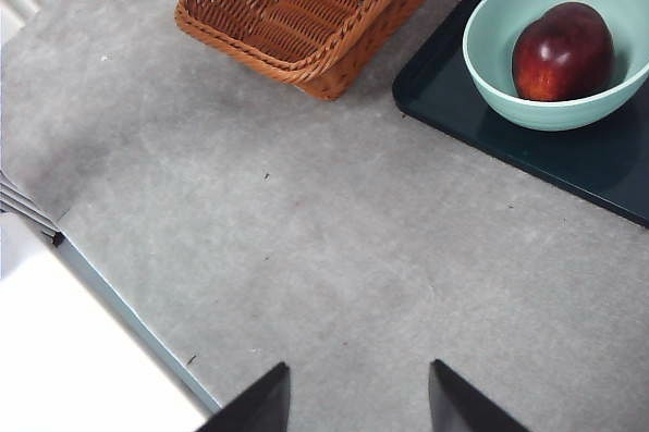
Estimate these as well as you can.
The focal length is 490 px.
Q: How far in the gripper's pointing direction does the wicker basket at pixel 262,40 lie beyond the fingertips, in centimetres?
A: It's 40.9 centimeters.
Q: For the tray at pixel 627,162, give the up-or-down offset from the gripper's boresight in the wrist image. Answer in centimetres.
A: Looks like 1.6 centimeters up.
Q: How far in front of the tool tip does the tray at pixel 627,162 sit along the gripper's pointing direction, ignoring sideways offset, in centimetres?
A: 21.2 centimeters more.
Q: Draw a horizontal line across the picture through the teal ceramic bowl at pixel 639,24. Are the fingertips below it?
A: Yes.
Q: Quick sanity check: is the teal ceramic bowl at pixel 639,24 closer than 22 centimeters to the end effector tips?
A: no
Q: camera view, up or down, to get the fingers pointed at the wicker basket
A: Nudge it up.
